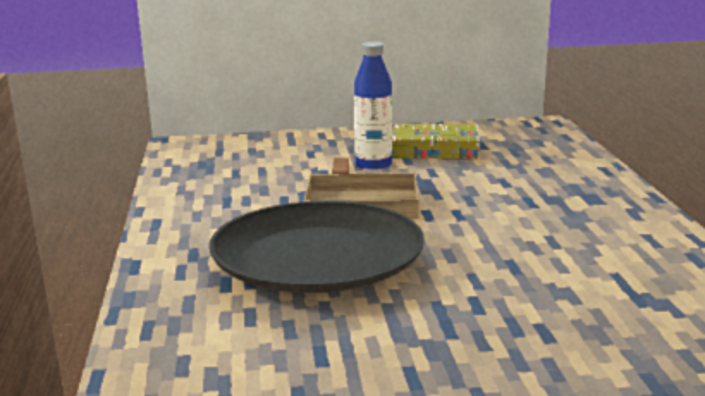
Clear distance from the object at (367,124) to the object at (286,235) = 20.6 centimeters
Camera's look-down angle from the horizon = 20 deg
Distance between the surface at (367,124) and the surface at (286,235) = 28.1 centimeters
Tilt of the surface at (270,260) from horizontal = 0 deg
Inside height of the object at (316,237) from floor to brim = 2.2 centimeters
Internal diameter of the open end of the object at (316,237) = 22.8 centimeters
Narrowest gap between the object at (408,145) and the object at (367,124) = 0.8 centimeters
